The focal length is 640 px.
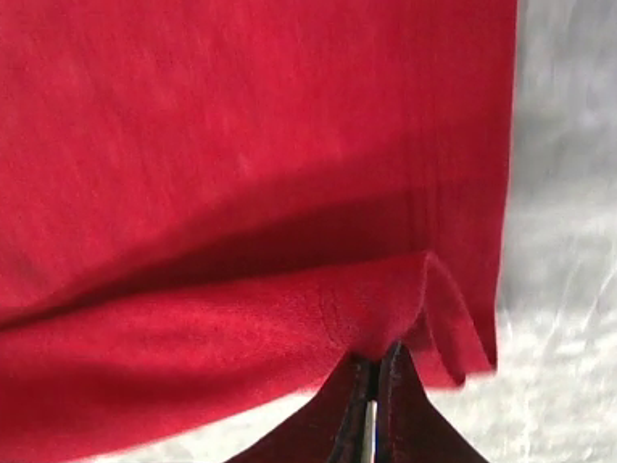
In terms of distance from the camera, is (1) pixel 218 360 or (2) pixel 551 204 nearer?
(2) pixel 551 204

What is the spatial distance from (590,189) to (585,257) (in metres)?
0.025

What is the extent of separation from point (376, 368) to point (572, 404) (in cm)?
13.4

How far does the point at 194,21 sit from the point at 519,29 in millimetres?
68

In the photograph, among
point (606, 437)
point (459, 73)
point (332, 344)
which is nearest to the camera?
point (459, 73)

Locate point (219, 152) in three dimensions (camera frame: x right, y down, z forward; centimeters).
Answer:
(-2.0, -1.8, 15.6)

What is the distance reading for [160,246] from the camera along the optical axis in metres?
0.176

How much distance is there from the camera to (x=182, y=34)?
0.138m

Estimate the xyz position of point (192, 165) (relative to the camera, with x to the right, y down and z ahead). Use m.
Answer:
(-0.027, -0.016, 0.159)

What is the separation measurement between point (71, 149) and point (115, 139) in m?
0.011

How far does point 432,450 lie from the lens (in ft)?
0.265

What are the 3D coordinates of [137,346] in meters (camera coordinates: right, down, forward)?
(-0.049, 0.034, 0.192)

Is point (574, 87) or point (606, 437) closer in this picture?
point (574, 87)

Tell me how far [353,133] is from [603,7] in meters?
0.061

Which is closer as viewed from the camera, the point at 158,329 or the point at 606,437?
the point at 158,329

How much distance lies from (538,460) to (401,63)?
0.186 m

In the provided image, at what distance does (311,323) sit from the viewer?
156mm

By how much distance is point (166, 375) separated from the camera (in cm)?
20.1

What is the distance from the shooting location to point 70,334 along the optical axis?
0.193 meters

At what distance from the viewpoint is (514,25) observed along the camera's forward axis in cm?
13.2

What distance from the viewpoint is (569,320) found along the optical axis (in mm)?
191

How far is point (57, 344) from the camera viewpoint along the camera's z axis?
196 mm

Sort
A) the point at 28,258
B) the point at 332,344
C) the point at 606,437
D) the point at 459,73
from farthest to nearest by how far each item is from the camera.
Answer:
1. the point at 606,437
2. the point at 28,258
3. the point at 332,344
4. the point at 459,73
